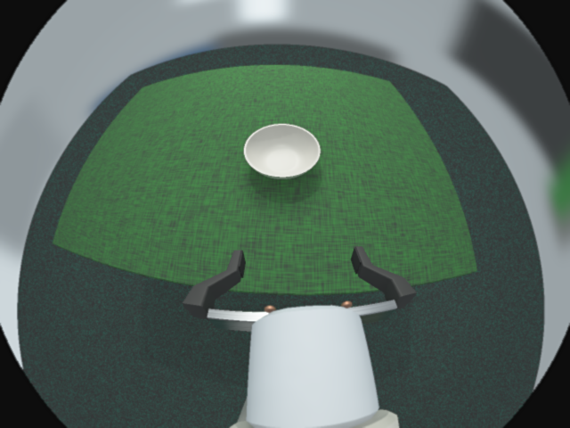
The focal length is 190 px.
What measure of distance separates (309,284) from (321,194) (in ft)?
0.509

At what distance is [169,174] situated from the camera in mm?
347

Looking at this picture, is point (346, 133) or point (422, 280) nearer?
point (422, 280)

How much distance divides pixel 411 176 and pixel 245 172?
14.32 inches

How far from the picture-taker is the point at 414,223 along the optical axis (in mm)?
308

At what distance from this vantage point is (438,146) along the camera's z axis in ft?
5.423

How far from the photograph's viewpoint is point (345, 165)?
0.361 m

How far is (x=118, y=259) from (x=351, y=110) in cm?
66.7

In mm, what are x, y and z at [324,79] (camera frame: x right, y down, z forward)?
(139, -471, 541)

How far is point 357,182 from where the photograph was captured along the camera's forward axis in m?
0.344

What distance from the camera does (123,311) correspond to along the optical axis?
86.9cm

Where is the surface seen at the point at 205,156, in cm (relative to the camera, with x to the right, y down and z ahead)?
(-17.0, -12.2, 36.7)

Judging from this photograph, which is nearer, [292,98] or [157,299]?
[292,98]

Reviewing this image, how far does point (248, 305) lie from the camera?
974mm

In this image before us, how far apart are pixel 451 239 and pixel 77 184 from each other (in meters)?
1.052

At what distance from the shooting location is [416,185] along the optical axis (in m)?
0.348
